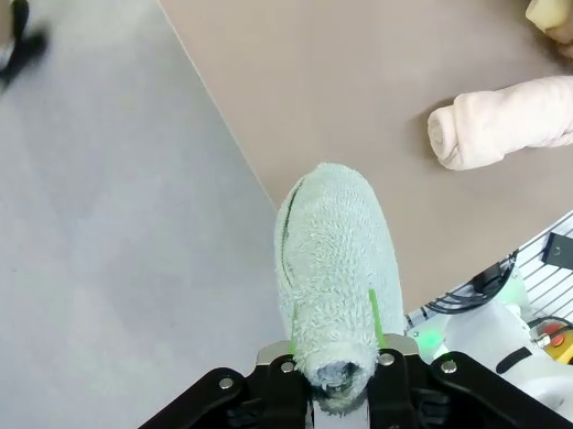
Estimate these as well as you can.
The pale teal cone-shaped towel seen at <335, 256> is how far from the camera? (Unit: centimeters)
14.0
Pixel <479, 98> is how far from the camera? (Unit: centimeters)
38.7
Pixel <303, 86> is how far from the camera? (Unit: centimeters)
44.8
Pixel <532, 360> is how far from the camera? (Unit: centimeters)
45.6
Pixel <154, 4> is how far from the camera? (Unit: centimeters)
122.5
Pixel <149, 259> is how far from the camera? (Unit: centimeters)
141.5
